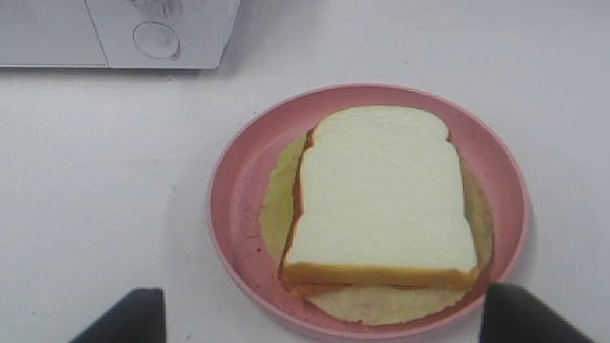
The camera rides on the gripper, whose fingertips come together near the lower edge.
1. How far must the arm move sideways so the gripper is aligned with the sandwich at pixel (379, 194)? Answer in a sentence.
Lining my fingers up with the sandwich at pixel (379, 194) takes a sideways move of 41 mm right.
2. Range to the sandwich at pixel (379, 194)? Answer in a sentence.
Relative to the camera, the sandwich at pixel (379, 194) sits at a depth of 398 mm.
